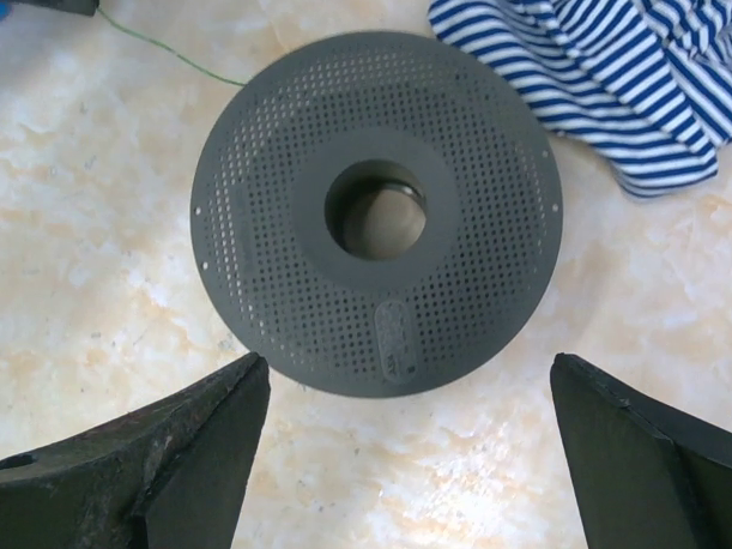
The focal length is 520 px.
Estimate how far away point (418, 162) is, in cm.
27.9
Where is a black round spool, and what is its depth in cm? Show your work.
Location: (375, 110)
Edges: (192, 214), (560, 214)
Size in the image = 560 - 192 = 368 px
True size ≈ 19.6 cm
Distance = focal length · true size / size in the image = 520 · 19.6 / 368 = 27.7 cm
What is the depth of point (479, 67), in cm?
28.1
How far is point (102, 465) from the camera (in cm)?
7.1
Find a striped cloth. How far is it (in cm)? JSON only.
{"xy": [647, 77], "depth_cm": 30.2}
